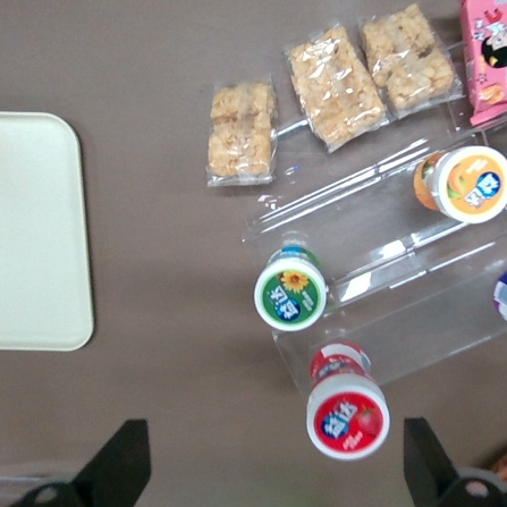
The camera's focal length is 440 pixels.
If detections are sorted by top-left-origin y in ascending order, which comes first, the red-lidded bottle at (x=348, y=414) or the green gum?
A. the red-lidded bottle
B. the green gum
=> B
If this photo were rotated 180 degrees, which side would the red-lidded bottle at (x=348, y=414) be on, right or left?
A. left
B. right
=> A
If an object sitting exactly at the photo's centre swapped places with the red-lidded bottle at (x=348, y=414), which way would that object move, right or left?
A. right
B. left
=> A
